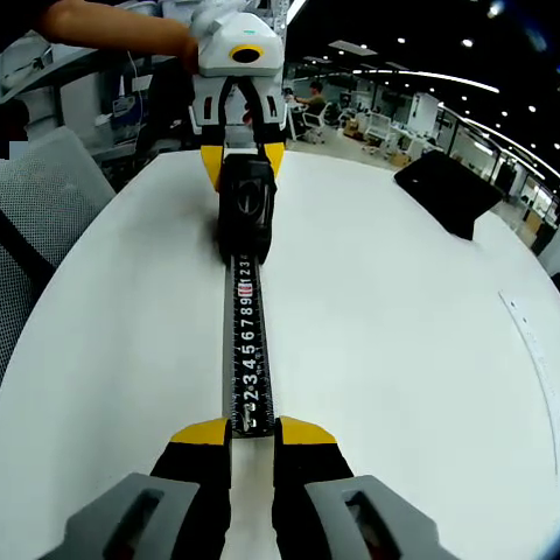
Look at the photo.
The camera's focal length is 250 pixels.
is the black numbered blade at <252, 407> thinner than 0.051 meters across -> Yep.
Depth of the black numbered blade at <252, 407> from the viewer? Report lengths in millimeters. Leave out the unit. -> 126
